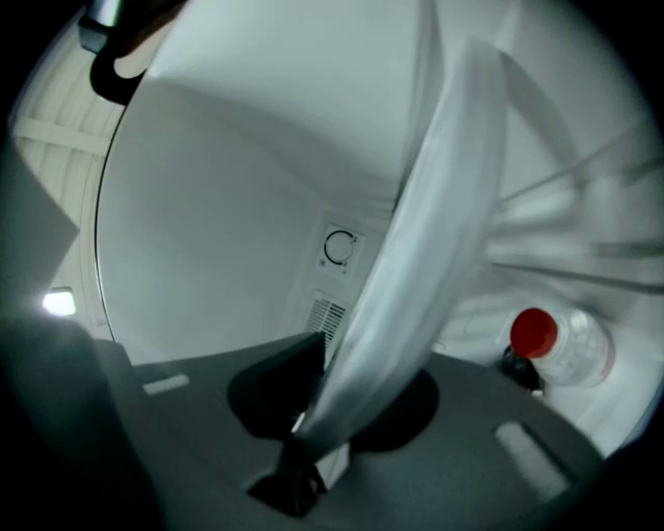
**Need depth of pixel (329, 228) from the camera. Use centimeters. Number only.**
19.2

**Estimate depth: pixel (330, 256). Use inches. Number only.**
7.7

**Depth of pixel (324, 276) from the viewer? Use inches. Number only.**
7.9

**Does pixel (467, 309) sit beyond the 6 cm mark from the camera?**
Yes.

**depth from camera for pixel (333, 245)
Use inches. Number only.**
7.6

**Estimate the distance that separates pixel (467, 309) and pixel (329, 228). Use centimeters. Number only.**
19.1

